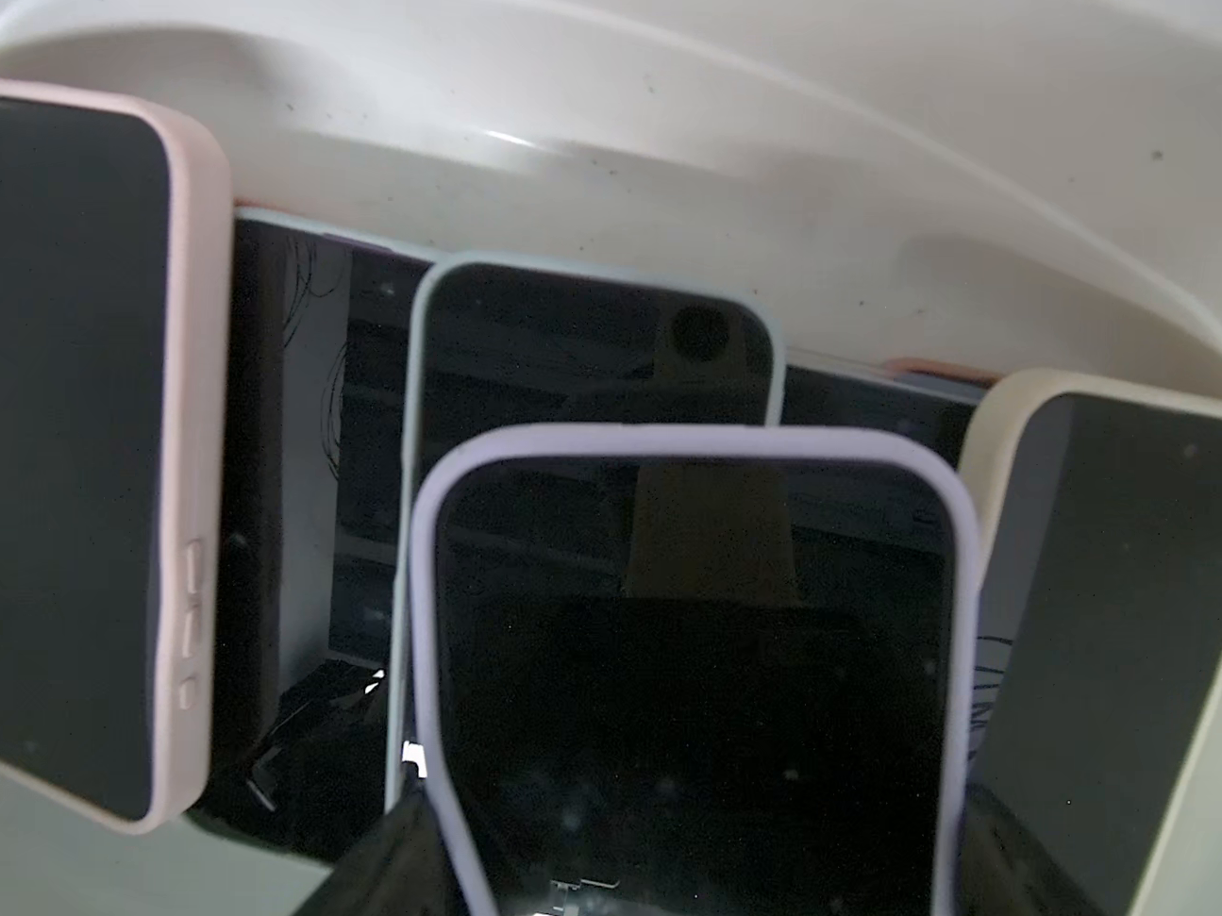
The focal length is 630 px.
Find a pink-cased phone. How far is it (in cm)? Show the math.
Location: (51, 444)
Edge pixels: (79, 90), (79, 809)
Size in pixels = 809 - 90 = 719 px
Actual size: about 15.0 cm
Distance = focal length * actual size / size in pixels = 630 * 15.0 / 719 = 13.1 cm
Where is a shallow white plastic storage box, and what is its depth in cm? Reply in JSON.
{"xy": [883, 140], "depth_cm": 11.7}
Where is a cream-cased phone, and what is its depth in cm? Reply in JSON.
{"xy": [1130, 601], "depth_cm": 13.3}
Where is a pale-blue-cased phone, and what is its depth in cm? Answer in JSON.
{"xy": [594, 344], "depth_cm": 12.5}
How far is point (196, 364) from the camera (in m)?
0.130
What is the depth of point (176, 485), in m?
0.132
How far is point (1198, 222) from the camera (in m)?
0.108
